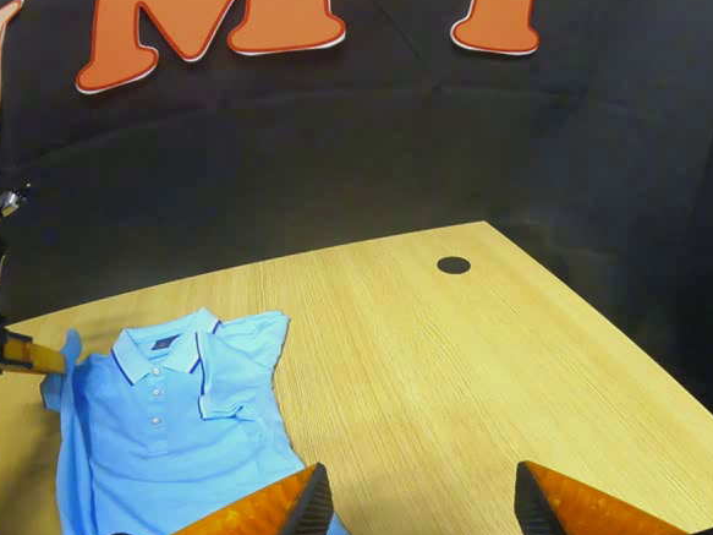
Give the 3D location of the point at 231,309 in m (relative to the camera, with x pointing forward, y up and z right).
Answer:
(0.550, -0.065, -0.183)

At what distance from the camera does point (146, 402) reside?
381 mm

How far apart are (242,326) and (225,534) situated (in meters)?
0.42

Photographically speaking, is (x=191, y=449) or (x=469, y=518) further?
(x=191, y=449)

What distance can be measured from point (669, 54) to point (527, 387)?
0.65 meters

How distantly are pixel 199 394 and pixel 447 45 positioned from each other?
58.8 centimetres

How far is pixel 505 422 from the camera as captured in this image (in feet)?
1.06

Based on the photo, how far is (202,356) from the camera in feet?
1.43

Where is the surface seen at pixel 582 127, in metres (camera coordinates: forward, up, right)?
(0.581, 0.298, 0.390)

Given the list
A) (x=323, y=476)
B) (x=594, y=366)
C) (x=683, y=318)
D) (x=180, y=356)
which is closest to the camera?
(x=323, y=476)

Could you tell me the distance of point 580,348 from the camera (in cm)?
39.9

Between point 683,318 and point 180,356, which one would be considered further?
point 683,318

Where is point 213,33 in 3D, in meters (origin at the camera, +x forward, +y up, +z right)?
(0.383, 0.330, -0.189)

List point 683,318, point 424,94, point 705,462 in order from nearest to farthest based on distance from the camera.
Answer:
point 705,462 → point 424,94 → point 683,318

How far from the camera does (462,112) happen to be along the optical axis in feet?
1.77

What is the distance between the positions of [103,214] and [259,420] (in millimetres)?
430

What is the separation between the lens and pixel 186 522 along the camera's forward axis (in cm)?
24.7

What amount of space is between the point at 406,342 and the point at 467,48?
0.47 meters

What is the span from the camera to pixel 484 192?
669 millimetres

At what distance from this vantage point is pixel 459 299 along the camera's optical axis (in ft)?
1.69

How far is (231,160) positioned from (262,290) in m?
0.22

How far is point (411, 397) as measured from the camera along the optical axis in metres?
0.37

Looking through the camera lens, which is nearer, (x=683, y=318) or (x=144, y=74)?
(x=144, y=74)
